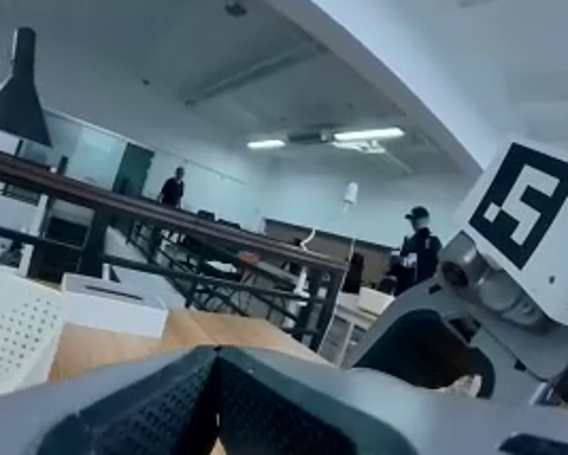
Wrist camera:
- What's the depth of the point at x=454, y=175 in this frame? (Unit: millimetres) Leave out the unit.
= 4875
- Distance from camera to the point at x=75, y=368: does it exceed 240 mm? Reply YES or NO.
= YES.
- Is the point at x=196, y=322 or is the point at x=75, y=402 the farther one from the camera?
= point at x=196, y=322
- Distance of the point at x=7, y=118 from the lens? (Unit: millimetres) Leave out the unit.
= 346
- Give me the range from the camera to the point at x=309, y=405. (Unit: millimetres) Leave out the unit.
= 72
- From this vantage point, how far off is the point at x=303, y=109? (Unit: millimetres) Leave out the unit.
= 5271
- How far is the point at x=75, y=368 to the point at x=196, y=322? (Unit: millimetres) Leave out the unit.
= 407
